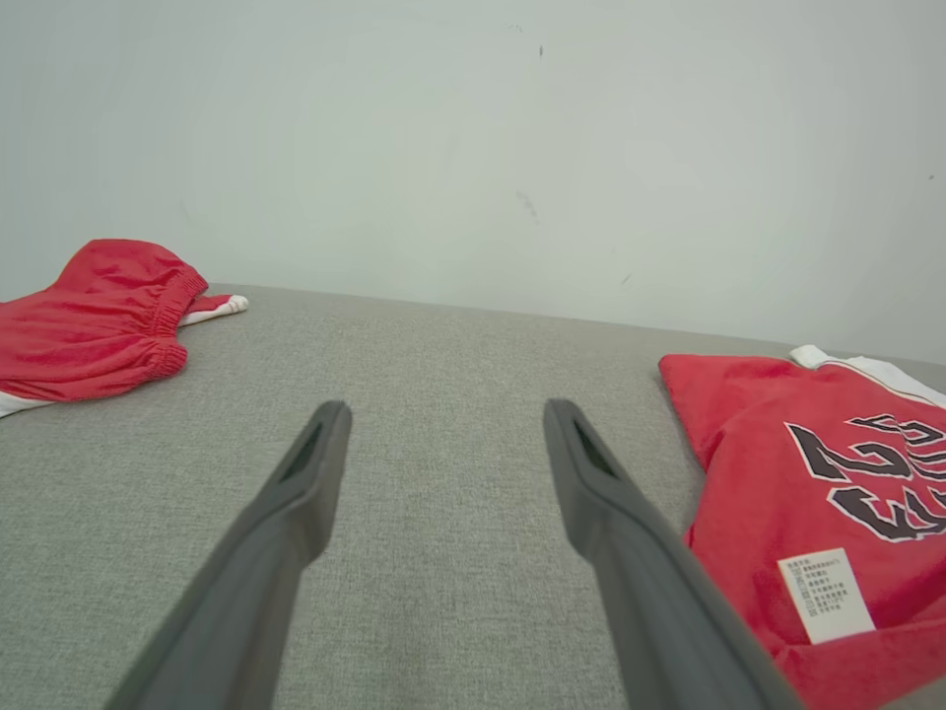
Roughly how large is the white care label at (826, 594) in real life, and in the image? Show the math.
True span: about 2.6 cm
Edges: (795, 607), (857, 583)
Span in the image = sqrt((857 - 795)^2 + (607 - 583)^2) = 66 px
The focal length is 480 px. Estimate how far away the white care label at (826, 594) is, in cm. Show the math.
Distance = focal length * true span / span in the image = 480 * 2.6 / 66 = 18.9 cm
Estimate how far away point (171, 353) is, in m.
0.31
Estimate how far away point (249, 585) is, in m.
0.07
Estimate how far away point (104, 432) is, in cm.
26.5
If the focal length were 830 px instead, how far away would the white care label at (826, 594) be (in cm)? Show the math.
Distance = focal length * true span / span in the image = 830 * 2.6 / 66 = 32.7 cm
